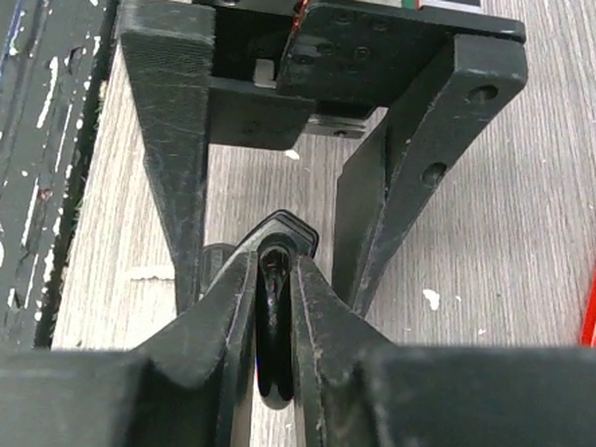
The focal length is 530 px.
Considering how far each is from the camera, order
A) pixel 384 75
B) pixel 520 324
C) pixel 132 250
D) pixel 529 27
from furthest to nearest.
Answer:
pixel 529 27 → pixel 132 250 → pixel 520 324 → pixel 384 75

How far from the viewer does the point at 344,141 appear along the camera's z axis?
29.3 cm

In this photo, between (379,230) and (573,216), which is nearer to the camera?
(379,230)

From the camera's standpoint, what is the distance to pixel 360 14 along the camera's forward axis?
0.421 feet

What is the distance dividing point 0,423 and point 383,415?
24mm

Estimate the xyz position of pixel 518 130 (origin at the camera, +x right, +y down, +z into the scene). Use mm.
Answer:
(120, -51, 289)

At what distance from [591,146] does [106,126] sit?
0.888 ft

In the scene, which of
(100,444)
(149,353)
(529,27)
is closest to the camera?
(100,444)

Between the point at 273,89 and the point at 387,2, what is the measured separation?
0.051 meters

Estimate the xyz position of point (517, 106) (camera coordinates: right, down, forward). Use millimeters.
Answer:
(122, -65, 293)

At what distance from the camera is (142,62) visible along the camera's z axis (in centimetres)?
12.4

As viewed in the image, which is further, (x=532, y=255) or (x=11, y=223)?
(x=11, y=223)

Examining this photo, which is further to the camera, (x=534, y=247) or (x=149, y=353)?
(x=534, y=247)

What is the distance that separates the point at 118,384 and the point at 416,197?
146mm

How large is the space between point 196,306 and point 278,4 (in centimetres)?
8.1

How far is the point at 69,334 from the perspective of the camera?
269 millimetres

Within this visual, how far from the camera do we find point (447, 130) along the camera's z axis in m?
0.150

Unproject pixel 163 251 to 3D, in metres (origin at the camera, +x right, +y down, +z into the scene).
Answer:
(-0.072, 0.015, 0.279)

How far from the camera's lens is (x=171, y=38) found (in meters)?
0.118

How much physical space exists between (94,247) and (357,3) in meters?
0.210

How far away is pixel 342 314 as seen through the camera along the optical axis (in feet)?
0.325

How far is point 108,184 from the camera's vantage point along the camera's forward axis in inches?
11.55

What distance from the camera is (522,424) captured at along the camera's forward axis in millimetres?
33
